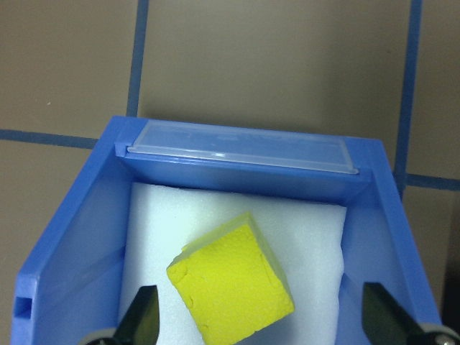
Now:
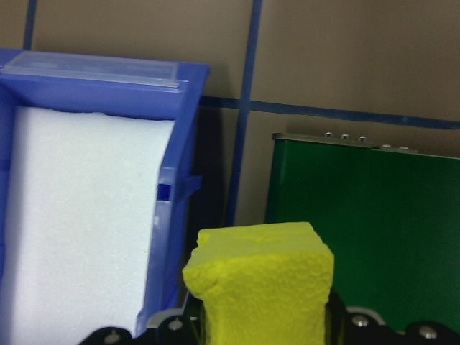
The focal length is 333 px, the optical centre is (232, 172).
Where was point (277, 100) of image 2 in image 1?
[439, 174]
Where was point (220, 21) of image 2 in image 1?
[370, 77]
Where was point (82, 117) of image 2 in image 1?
[214, 197]
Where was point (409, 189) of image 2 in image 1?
out of view
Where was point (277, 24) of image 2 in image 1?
[439, 82]
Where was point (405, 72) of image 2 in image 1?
out of view
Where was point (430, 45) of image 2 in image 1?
out of view
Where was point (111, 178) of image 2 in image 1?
hidden
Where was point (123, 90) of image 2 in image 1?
[286, 175]
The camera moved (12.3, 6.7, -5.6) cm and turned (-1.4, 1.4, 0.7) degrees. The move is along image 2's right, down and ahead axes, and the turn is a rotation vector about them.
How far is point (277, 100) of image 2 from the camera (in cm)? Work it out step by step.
In image 1: (439, 174)
Lens distortion: small
Corrected for the turn = (439, 174) rotated by (1.4, -1.4, -0.7) degrees = (428, 163)
Disparity in x = 428 - 277 = 151 px
Pixels from centre = 428 - 232 = 196 px
Depth = (focal length * move right - pixels from centre * move ahead) / disparity = (333 * 12.3 - 196 * (-5.6)) / 151 = (4095.9 - (-1097.6)) / 151 = 5193.5 / 151 = 34.4 cm
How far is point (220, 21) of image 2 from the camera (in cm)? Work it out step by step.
In image 1: (370, 77)
Lens distortion: small
Corrected for the turn = (370, 77) rotated by (1.4, -1.4, -0.7) degrees = (360, 67)
Disparity in x = 360 - 220 = 140 px
Pixels from centre = 360 - 232 = 128 px
Depth = (focal length * move right - pixels from centre * move ahead) / disparity = (333 * 12.3 - 128 * (-5.6)) / 140 = (4095.9 - (-716.8)) / 140 = 4812.7 / 140 = 34.4 cm
